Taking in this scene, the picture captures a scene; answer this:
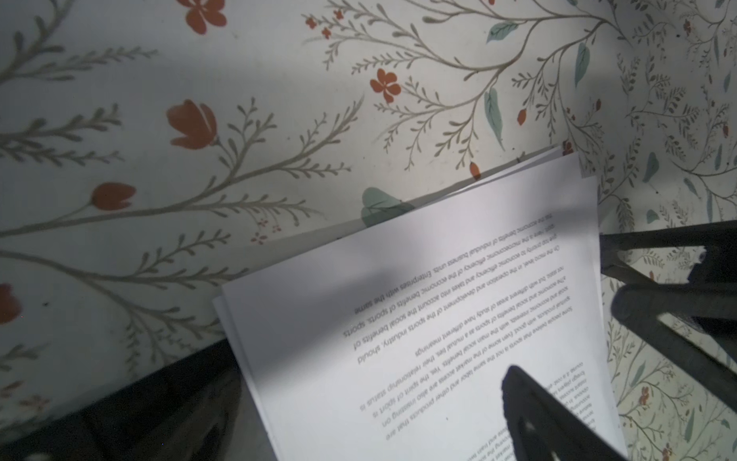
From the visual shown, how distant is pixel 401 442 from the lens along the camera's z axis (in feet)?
0.41

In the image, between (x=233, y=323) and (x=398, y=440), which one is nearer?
(x=233, y=323)

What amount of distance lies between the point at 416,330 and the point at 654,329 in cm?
9.9

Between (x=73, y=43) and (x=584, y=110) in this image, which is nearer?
(x=73, y=43)

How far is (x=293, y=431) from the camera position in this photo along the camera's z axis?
0.11 m

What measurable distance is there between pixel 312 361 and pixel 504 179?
0.447 ft

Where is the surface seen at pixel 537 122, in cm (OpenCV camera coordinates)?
(10.6, -6.3, 16.6)

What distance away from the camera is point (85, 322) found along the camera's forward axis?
3.31 inches

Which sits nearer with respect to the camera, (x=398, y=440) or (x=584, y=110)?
(x=398, y=440)

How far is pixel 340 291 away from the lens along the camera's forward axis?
0.12m

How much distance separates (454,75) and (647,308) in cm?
13.2

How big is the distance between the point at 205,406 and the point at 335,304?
5.4cm

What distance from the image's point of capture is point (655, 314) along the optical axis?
110 millimetres

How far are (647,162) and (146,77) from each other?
337 millimetres

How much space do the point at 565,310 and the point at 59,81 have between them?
25.8cm

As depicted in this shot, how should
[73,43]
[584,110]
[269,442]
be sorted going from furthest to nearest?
[584,110]
[269,442]
[73,43]

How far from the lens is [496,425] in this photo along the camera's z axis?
151 mm

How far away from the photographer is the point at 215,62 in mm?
96

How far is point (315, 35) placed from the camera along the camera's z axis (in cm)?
11.1

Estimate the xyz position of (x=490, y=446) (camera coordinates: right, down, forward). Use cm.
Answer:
(6.9, 11.4, 15.0)

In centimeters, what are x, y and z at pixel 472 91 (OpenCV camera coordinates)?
(5.7, -7.1, 14.5)

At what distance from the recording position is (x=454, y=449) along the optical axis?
14.0 cm

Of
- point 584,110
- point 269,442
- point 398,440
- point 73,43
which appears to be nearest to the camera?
point 73,43
